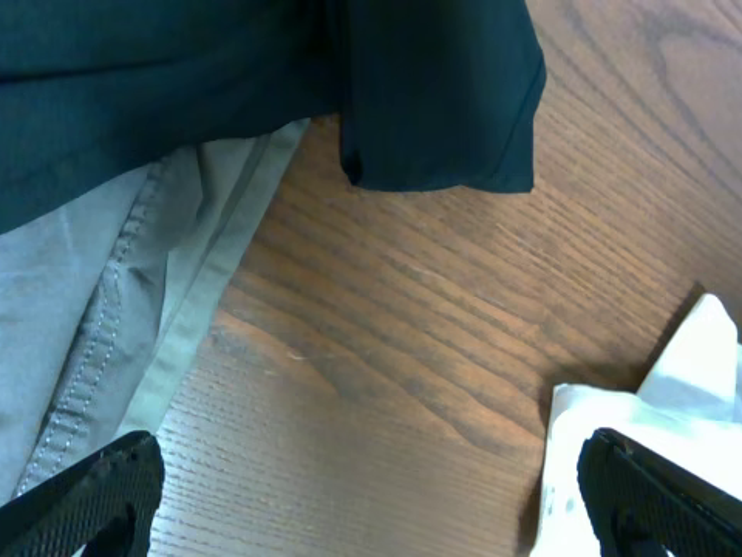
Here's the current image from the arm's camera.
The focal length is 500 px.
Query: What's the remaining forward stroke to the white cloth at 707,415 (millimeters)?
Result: Still 150 millimeters.
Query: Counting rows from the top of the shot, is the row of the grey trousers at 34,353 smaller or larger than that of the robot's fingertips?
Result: The row number is smaller for the grey trousers at 34,353.
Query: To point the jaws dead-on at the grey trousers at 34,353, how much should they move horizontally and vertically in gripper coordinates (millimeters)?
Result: The sideways and vertical offset from the gripper's axis to the grey trousers at 34,353 is 112 millimeters to the left and 23 millimeters down.
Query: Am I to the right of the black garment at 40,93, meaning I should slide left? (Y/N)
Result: Y
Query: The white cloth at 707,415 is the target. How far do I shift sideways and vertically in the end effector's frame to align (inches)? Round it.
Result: To center the white cloth at 707,415 on the tool axis, the gripper moves 7 inches to the right and 5 inches down.
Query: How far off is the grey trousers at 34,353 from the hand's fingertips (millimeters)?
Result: It's 133 millimeters.
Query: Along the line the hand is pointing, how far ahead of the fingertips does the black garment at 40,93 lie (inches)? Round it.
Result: Around 3 inches to go.
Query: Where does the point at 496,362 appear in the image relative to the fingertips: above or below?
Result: The point at 496,362 appears above the fingertips in the image.
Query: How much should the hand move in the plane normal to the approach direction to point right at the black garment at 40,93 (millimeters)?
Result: Move 99 millimeters to the left and 57 millimeters up.
